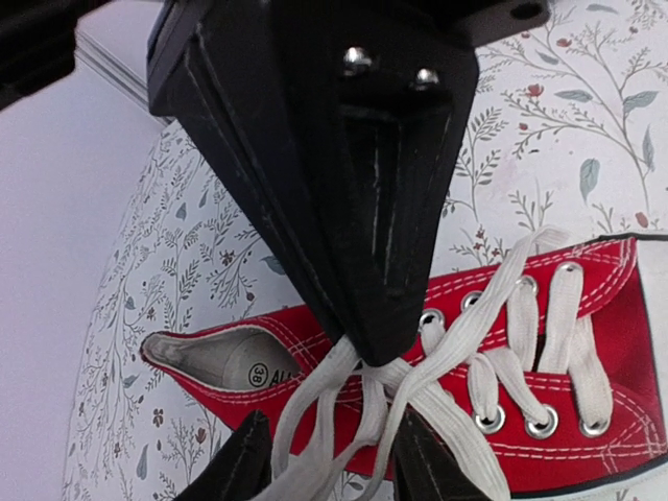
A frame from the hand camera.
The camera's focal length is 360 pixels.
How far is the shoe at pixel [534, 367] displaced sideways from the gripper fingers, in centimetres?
6.1 right
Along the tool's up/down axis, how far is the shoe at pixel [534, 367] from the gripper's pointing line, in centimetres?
1.4 up
